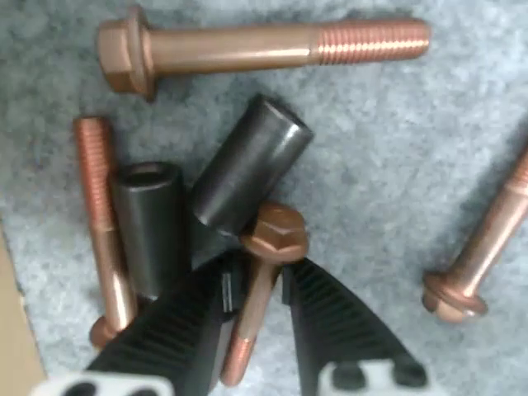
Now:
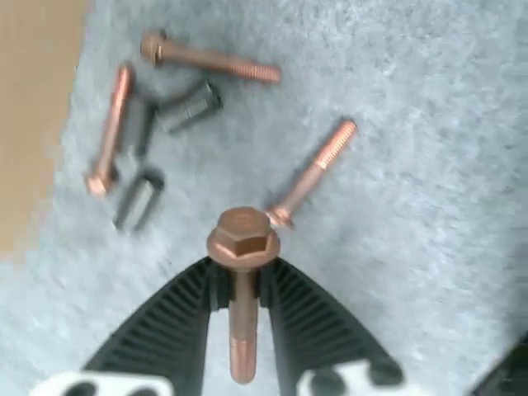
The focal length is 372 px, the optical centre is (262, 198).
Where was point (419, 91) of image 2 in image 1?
out of view
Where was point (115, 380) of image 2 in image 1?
on the gripper
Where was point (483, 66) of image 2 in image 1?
out of view
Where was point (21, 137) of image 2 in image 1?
out of view
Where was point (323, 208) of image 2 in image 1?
[513, 248]
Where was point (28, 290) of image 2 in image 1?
out of view
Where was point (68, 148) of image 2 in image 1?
[38, 287]
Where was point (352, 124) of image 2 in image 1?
out of view
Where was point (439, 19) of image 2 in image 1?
out of view
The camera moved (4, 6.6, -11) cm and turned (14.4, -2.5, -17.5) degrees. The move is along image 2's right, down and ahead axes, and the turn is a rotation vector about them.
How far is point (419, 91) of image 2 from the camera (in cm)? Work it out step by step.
Same point in image 1: out of view, so can't triangulate
Depth ≈ 20.4 cm
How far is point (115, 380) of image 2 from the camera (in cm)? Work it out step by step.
Same point in image 1: it moves with the camera, so can't triangulate
Depth ≈ 7.3 cm
